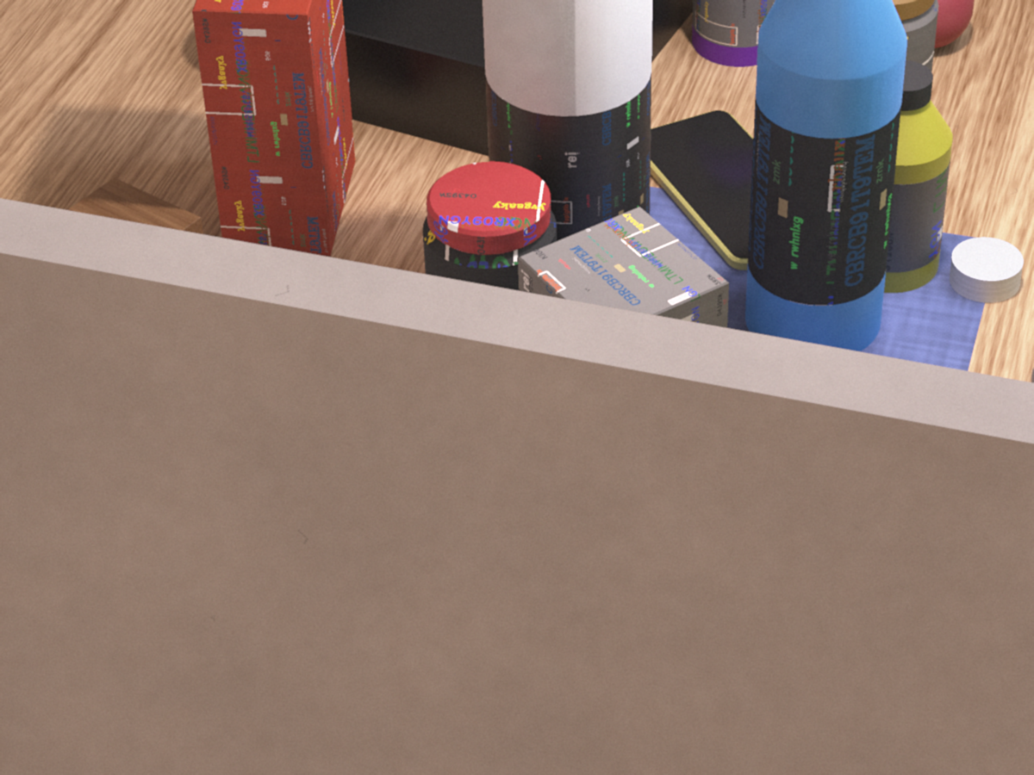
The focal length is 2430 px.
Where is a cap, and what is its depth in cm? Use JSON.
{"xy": [986, 269], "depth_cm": 137.2}
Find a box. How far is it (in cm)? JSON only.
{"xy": [277, 118], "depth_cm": 136.1}
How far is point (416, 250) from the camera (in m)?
1.426
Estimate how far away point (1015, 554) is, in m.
0.546
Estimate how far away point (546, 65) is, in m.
1.236
